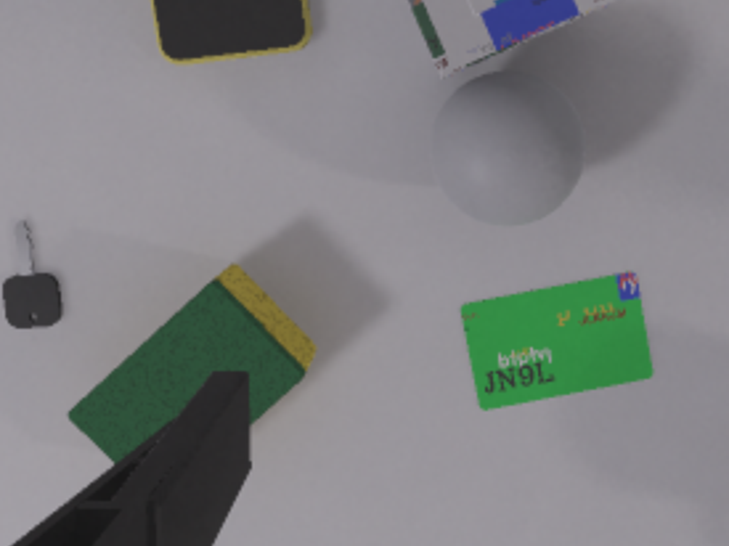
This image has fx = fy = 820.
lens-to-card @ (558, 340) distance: 39.3 centimetres
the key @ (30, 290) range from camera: 41.1 centimetres
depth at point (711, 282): 38.0 centimetres
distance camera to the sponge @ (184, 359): 37.3 centimetres
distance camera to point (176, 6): 36.8 centimetres
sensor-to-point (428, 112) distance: 37.5 centimetres
